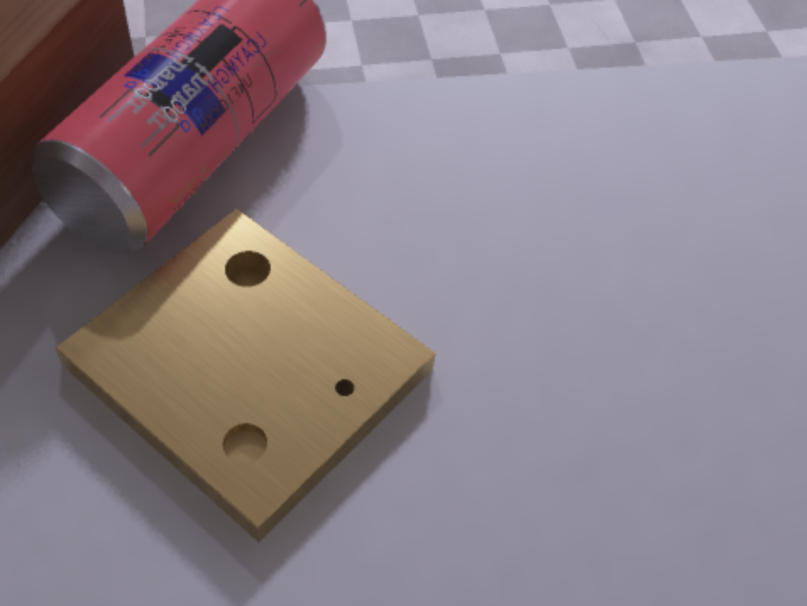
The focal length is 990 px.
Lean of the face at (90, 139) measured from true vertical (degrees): 86°
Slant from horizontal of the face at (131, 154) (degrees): 36°
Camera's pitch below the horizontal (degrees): 53°
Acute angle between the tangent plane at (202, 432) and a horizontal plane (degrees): 0°
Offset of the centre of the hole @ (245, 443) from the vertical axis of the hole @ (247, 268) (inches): 3 inches
